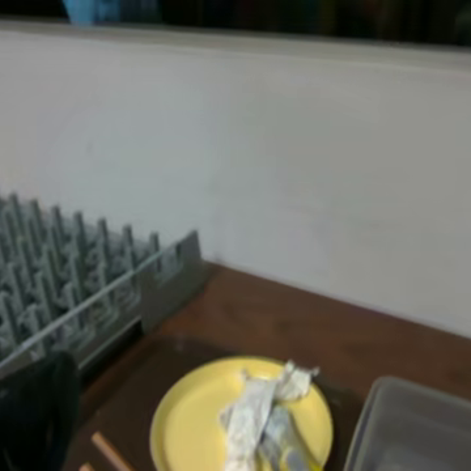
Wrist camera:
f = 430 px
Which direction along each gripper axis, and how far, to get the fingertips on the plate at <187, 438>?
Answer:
Left 10.2 cm, then down 30.6 cm, then forward 23.9 cm
